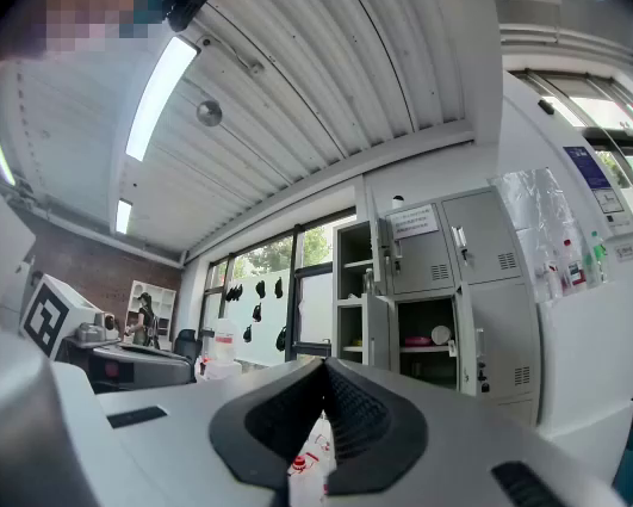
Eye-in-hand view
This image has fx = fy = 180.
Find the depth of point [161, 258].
3.56m or so.
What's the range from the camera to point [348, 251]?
That's 1.12m.
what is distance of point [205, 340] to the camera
I'd estimate 2.98m.
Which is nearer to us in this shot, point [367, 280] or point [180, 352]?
The closer one is point [367, 280].
